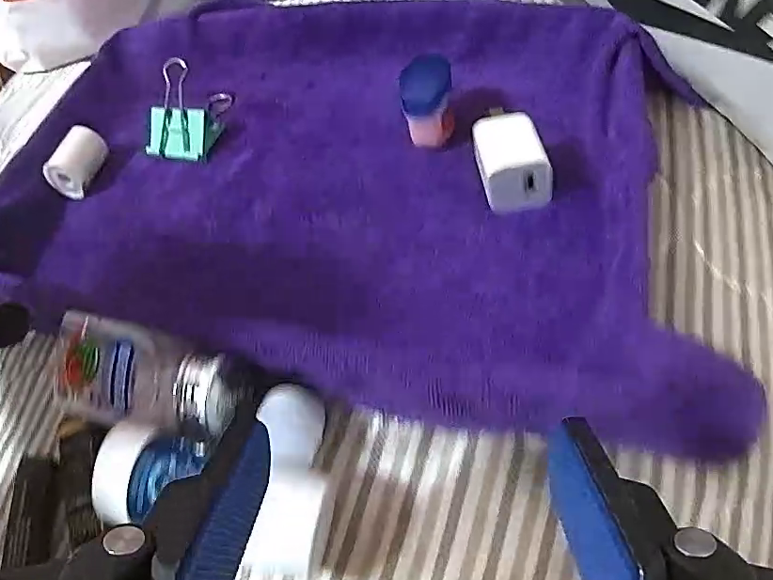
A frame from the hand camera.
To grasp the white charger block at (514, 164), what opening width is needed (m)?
0.027
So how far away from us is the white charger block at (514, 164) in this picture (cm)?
21.8
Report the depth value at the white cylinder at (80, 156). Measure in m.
0.281
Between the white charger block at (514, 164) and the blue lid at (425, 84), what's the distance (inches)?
2.3
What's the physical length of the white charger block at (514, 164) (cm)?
4.1
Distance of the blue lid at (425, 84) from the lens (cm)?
24.1
